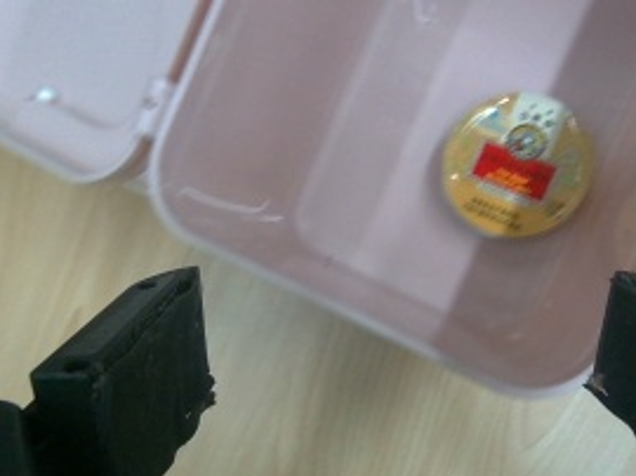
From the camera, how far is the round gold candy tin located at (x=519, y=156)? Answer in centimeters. 26.0
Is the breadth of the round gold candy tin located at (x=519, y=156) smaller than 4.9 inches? yes
